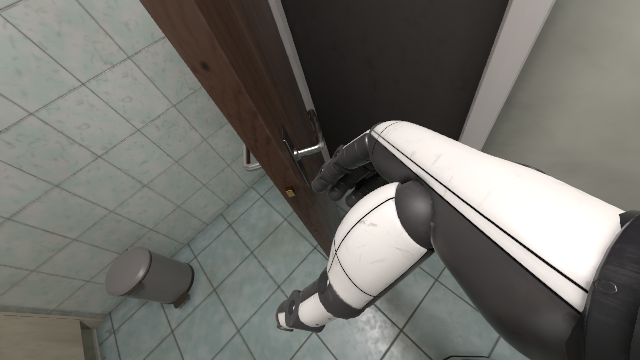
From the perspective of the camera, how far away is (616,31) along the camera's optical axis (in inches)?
14.63

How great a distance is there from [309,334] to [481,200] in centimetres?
131.9

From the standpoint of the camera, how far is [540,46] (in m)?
0.448

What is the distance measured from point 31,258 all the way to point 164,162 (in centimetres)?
69.9

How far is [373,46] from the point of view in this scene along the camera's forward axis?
28.25 inches

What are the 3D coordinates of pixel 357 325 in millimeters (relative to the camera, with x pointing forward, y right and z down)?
(1113, 185, 716)

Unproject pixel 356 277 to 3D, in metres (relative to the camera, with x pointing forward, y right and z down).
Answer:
(0.110, 0.018, 0.048)

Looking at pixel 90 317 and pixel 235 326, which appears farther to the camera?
pixel 90 317

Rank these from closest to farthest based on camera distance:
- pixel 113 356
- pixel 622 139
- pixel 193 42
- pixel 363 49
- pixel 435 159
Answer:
pixel 435 159 < pixel 193 42 < pixel 622 139 < pixel 363 49 < pixel 113 356

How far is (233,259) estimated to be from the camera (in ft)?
4.831

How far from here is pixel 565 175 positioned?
0.583 metres

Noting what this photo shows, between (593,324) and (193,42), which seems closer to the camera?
(593,324)

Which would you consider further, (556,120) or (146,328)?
(146,328)

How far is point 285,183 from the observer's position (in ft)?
1.318

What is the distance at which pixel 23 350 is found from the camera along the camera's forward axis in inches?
40.15

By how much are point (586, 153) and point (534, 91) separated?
0.623 ft

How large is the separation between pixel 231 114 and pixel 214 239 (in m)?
1.548

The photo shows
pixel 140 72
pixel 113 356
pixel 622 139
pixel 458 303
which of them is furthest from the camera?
pixel 113 356

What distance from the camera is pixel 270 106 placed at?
36.0 centimetres

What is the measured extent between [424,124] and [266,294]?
3.935 ft

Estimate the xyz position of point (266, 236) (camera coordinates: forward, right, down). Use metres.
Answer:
(1.510, -0.357, 0.377)

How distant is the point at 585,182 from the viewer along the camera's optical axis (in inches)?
22.11

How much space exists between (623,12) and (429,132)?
0.535 metres
